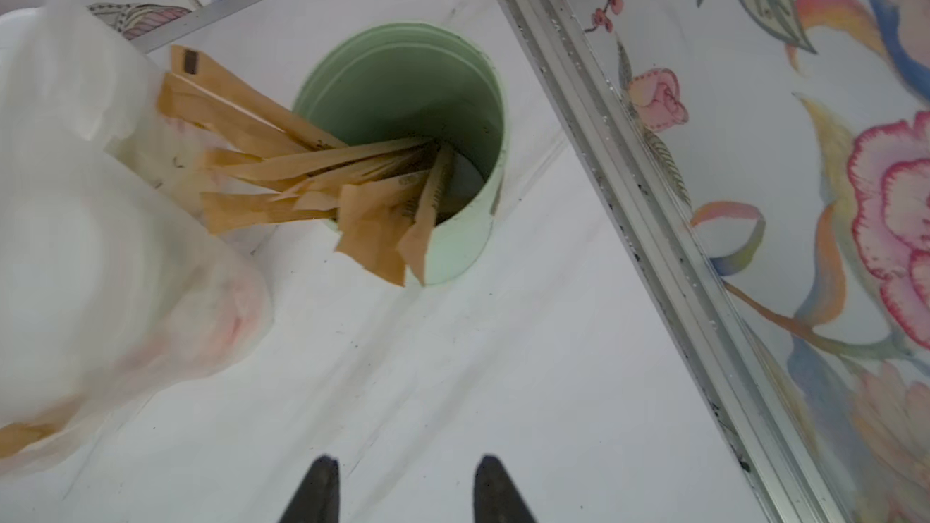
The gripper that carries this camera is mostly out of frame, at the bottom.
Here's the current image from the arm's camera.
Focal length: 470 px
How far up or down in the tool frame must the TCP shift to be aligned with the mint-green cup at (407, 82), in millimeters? Up by 31 mm
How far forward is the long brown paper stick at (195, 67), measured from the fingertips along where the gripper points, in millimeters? About 125 mm
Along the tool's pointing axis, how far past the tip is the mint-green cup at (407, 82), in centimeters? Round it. About 22 cm
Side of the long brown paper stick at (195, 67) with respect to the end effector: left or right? Left
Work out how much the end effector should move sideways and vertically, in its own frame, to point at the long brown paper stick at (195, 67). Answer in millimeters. Left by 82 mm and up by 55 mm
